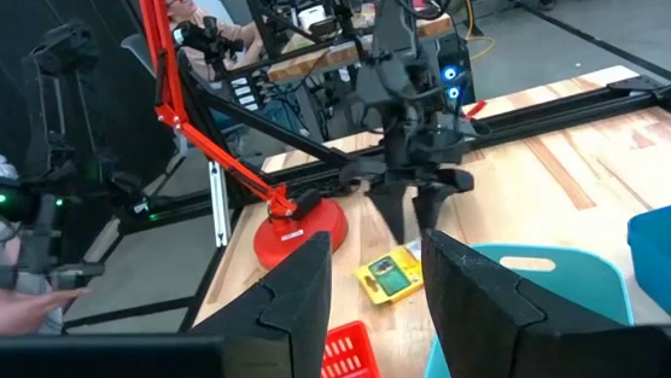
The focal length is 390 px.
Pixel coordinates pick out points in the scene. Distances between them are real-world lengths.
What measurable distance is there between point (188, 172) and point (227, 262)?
2745 mm

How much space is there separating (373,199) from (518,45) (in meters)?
3.422

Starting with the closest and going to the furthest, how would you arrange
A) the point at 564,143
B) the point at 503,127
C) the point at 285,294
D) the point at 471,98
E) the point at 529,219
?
1. the point at 285,294
2. the point at 529,219
3. the point at 564,143
4. the point at 503,127
5. the point at 471,98

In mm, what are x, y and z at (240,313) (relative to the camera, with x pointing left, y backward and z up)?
(15, -65, -20)

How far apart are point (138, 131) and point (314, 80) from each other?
1.928 meters

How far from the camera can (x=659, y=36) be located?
260.6cm

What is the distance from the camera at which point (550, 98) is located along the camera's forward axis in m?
0.720

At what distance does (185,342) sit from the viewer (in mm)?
36

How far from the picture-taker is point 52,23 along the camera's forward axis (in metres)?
2.529

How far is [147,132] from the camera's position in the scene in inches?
125.78

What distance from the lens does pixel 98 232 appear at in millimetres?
2709

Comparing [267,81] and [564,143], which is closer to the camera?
[564,143]

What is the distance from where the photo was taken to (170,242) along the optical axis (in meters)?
2.360

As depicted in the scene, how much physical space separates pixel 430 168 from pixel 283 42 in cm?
154.9

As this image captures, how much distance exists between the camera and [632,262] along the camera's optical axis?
1.303ft

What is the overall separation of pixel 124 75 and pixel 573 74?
10.597 ft

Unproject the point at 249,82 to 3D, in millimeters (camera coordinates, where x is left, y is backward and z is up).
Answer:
(383, -1769, 473)

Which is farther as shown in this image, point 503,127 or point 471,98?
point 471,98

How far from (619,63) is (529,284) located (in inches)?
123.30

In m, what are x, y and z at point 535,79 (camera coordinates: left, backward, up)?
(-1.394, -2.700, 0.766)

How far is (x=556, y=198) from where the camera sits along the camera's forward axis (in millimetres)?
508

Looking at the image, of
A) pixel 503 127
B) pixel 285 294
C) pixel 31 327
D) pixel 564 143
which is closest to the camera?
pixel 285 294
